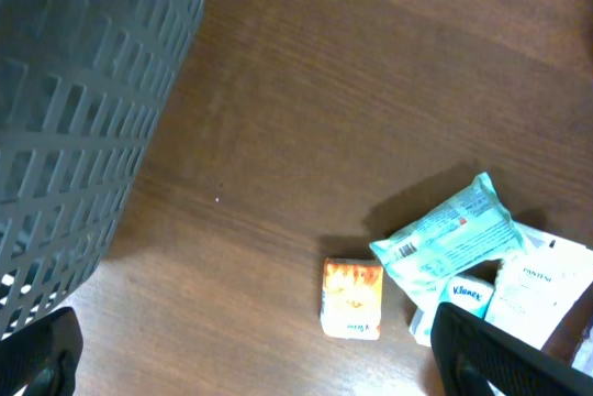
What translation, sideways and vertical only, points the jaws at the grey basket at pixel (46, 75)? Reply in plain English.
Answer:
Adjust 9.6 cm left and 5.2 cm up.
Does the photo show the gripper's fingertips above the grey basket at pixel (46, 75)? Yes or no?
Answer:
No.
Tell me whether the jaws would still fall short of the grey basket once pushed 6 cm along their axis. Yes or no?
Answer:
yes
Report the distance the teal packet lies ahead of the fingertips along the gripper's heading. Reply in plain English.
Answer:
About 20.2 cm.
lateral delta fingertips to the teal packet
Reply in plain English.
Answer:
Something like 18.6 cm right.
